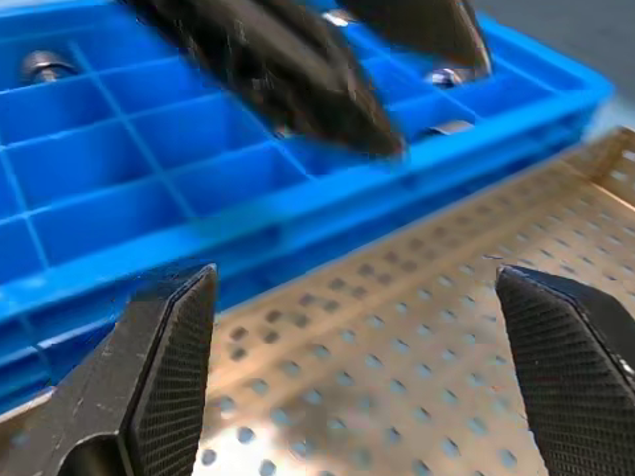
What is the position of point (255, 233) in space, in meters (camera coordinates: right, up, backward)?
(-0.021, 0.002, -0.175)

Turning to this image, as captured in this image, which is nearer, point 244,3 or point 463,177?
point 244,3

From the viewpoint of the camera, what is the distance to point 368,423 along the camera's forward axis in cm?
18.4

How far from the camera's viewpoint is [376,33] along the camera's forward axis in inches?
6.18

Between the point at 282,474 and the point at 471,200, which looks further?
the point at 471,200

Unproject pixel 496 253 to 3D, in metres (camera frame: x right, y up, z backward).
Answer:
(0.084, -0.007, -0.250)

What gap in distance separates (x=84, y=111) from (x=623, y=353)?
10.41 inches

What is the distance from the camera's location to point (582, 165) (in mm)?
289

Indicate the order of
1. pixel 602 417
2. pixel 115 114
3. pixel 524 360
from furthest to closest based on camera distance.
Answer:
pixel 115 114, pixel 524 360, pixel 602 417

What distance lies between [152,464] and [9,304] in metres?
0.093

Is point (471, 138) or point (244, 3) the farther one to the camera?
point (471, 138)

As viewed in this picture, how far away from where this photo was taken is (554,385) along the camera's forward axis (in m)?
0.084

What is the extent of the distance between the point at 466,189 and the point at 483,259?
3.9cm

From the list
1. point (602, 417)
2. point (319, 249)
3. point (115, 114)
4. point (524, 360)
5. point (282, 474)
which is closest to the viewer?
point (602, 417)

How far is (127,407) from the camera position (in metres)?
0.061

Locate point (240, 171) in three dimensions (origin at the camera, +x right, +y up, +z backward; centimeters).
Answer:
(-3.5, 3.0, -23.3)

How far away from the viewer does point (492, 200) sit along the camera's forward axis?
0.894ft

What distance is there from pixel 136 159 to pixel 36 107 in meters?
0.062

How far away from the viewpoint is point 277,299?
0.689 feet

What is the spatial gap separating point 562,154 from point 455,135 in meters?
0.082

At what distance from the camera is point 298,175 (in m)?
0.235

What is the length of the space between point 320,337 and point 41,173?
0.139m

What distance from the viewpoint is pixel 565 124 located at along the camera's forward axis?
27.1cm
